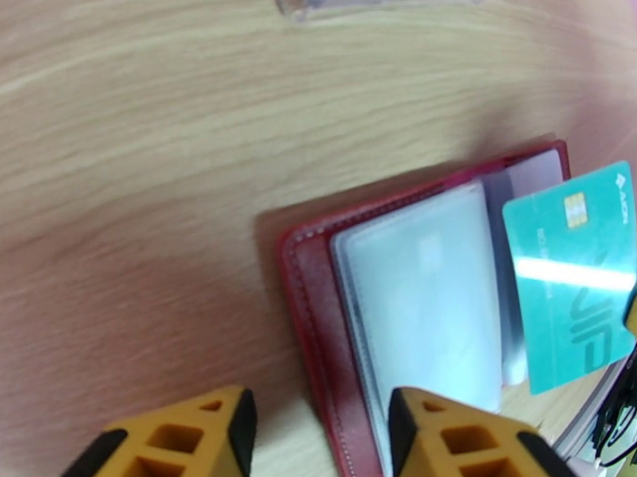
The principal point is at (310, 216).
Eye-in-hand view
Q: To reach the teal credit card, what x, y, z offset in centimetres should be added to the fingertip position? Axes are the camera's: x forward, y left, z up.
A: (1.7, -8.4, 4.3)
